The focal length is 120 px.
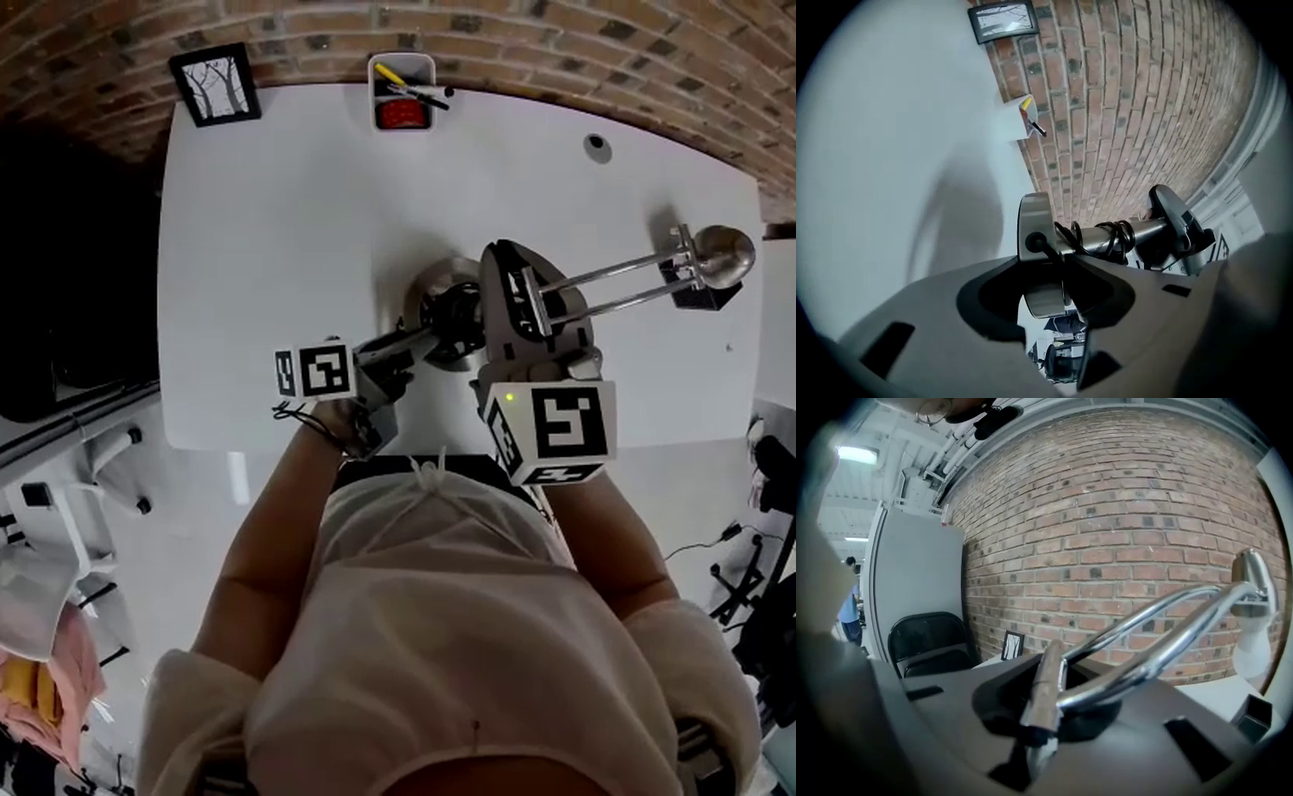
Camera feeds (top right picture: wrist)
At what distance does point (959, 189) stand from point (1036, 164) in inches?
15.78

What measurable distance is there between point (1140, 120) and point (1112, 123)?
5.06 inches

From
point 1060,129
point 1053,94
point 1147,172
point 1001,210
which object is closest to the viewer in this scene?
point 1001,210

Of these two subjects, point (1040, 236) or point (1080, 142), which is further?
point (1080, 142)

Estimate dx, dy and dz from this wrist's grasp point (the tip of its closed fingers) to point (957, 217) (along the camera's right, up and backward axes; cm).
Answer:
(-11.3, 3.0, -1.2)

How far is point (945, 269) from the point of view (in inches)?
3.47

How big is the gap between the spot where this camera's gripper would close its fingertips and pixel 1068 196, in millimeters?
613

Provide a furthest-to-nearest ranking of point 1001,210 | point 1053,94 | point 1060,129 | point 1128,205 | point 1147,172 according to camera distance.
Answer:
point 1128,205
point 1147,172
point 1060,129
point 1053,94
point 1001,210

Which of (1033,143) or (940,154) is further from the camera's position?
(1033,143)

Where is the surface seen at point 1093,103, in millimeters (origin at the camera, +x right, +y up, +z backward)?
(157, 309, -305)

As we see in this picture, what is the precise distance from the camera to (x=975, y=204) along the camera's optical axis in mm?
158

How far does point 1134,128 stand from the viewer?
0.36 metres

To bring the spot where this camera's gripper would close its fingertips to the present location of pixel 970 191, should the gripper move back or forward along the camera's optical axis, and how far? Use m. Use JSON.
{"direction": "forward", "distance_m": 0.042}

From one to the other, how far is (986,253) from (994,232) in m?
0.04

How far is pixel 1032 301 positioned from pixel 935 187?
0.465 feet

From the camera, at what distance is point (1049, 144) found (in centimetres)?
42.9

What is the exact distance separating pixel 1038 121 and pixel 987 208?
13.05 inches

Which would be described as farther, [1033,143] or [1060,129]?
[1033,143]

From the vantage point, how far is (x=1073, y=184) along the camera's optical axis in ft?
2.02

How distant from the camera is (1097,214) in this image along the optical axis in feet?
3.06

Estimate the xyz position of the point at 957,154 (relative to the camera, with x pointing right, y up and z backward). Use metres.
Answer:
(-0.116, 0.059, -0.130)

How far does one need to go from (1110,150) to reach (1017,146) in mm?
392

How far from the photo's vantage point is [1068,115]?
0.34 meters

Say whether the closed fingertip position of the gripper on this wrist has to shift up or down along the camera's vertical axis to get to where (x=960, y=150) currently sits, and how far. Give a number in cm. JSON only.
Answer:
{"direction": "up", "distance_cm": 12.0}

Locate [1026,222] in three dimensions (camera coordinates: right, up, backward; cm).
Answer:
(-1.5, -1.9, -9.1)

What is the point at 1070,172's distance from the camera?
55.3cm

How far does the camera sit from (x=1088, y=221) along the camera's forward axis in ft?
3.35
